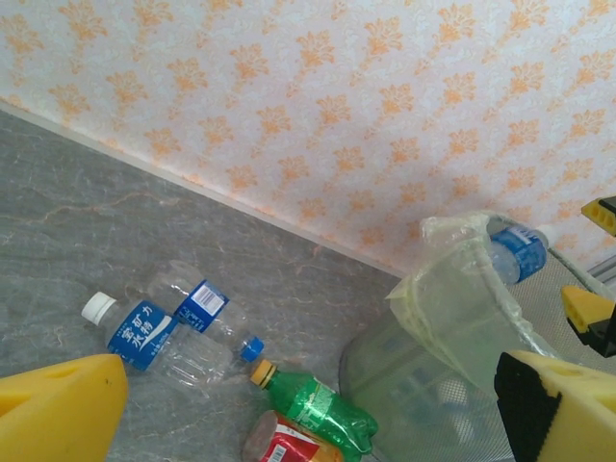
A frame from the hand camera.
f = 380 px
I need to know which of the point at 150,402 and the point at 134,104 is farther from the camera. The point at 134,104
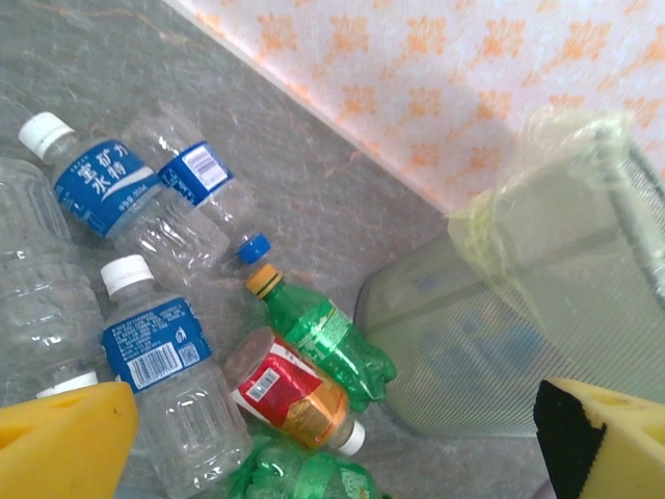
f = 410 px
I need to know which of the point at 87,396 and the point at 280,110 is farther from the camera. The point at 280,110
